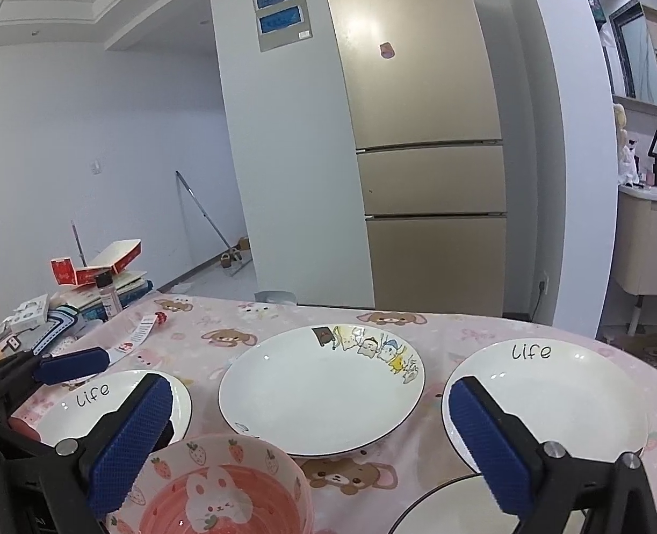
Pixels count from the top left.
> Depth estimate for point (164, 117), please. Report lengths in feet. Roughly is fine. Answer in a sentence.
That's 9 feet.
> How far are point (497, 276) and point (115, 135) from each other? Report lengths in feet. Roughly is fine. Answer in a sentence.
They're about 10 feet apart.
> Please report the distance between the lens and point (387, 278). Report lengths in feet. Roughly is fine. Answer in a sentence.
It's roughly 4 feet from the lens.
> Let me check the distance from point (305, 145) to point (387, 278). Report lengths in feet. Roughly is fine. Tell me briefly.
Just about 3 feet.
